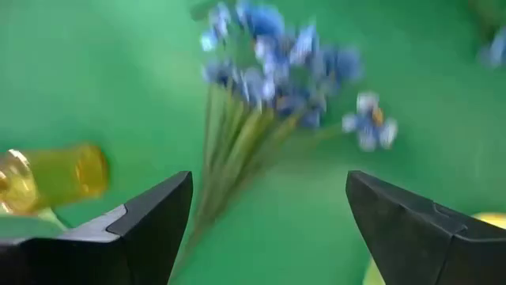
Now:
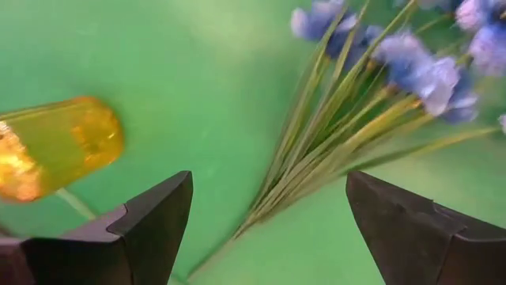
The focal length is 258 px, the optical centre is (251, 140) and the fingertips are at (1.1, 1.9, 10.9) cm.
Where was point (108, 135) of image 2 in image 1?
[96, 170]
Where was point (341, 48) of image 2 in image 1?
[227, 81]
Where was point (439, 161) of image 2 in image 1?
[312, 170]
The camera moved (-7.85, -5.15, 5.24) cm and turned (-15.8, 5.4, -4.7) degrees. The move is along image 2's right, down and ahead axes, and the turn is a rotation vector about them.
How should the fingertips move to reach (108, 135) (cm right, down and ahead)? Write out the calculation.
In image 1: (96, 170)
Lens distortion: small
Without the rotation = (96, 170) rotated by (15.8, -5.4, 4.7) degrees = (59, 83)
Shift in y = 83 - 135 = -52 px
Pixels from centre = 83 - 140 = -57 px
Depth = (focal length * move down - pixels from centre * move ahead) / shift = (258 * (-5.15) - (-57) * 5.24) / (-52) = (-1328.7 - (-298.68)) / (-52) = -1030.02 / (-52) = 19.8 cm
Right of the camera ≈ -11.1 cm
Down from the camera ≈ -0.3 cm
From the fingertips = (right, down, depth) - fingertips = (-11.1, -0.3, 19.8) - (1.1, 1.9, 10.9) = (-12.2, -2.2, 8.9) cm
Between the fingers? no
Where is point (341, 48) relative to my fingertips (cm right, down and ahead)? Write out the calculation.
In image 1: (227, 81)
Lens distortion: small
Without the rotation = (227, 81) rotated by (15.8, -5.4, 4.7) degrees = (207, -6)
Shift in x = 207 - 341 = -134 px
Pixels from centre = 207 - 251 = -44 px
Depth = (focal length * move right - pixels from centre * move ahead) / shift = (258 * (-7.85) - (-44) * 5.24) / (-134) = (-2025.3 - (-230.56)) / (-134) = -1794.74 / (-134) = 13.4 cm
Right of the camera = (x - centre x) * depth / focal length = (341 - 251) * 13.4 / 258 = 4.7 cm
Down from the camera = (y - centre y) * depth / focal length = (48 - 140) * 13.4 / 258 = -4.8 cm
From the fingertips = (right, down, depth) - fingertips = (4.7, -4.8, 13.4) - (1.1, 1.9, 10.9) = (3.6, -6.7, 2.5) cm
Between the fingers? no
